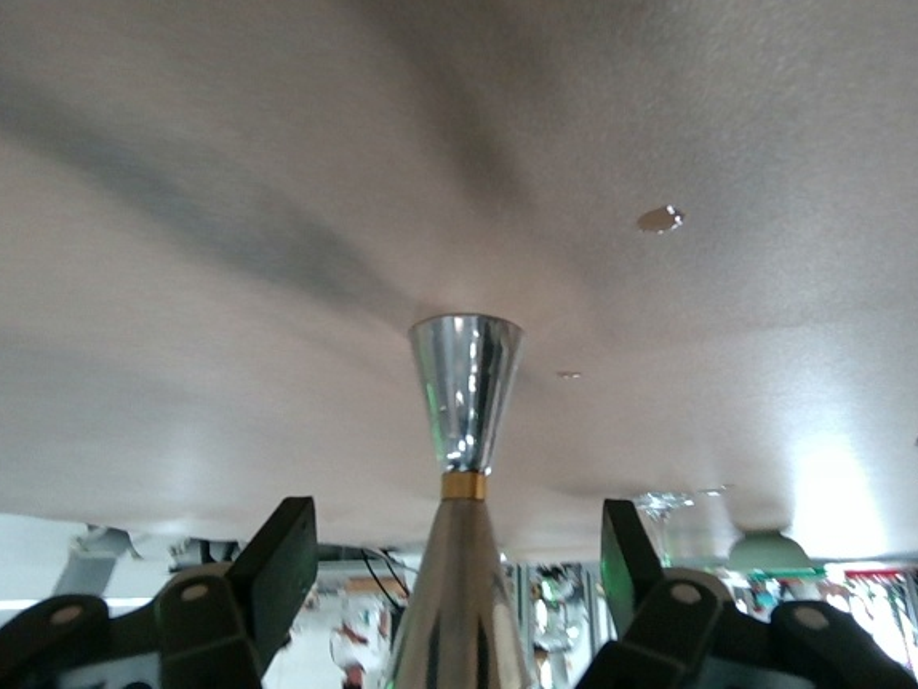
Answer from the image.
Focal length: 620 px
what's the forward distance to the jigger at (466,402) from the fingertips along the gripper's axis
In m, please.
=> 0.044
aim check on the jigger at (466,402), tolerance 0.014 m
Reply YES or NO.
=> NO
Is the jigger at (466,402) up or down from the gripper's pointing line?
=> up
